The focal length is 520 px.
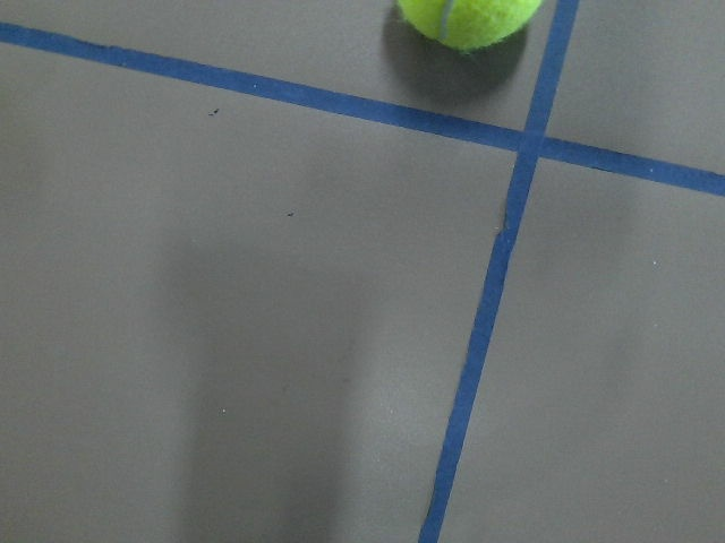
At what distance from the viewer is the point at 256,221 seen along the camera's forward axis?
0.271m

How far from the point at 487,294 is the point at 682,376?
10.4 centimetres

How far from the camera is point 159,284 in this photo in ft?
0.914

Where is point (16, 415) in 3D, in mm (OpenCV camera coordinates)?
(-195, 82, 293)

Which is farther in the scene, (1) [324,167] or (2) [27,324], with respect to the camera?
(2) [27,324]

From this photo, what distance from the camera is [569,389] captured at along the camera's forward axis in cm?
26.5

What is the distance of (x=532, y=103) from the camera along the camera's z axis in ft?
0.831

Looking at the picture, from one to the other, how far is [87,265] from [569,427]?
26.6cm

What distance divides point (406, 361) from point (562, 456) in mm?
94

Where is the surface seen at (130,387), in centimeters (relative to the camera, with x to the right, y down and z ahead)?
(-12.7, 6.4, 28.6)

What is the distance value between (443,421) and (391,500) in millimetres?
52

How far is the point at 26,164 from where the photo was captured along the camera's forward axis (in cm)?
27.9

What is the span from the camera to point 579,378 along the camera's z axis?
264 mm

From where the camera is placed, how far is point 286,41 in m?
0.261

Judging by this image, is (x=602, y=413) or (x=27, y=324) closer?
(x=602, y=413)

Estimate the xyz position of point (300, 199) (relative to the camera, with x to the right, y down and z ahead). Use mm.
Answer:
(-32, -36, 268)

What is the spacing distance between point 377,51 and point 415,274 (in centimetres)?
11.2

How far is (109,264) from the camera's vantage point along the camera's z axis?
0.280 meters

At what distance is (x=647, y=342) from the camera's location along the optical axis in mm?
259

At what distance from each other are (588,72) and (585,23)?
0.023 metres

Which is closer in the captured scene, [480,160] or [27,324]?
[480,160]
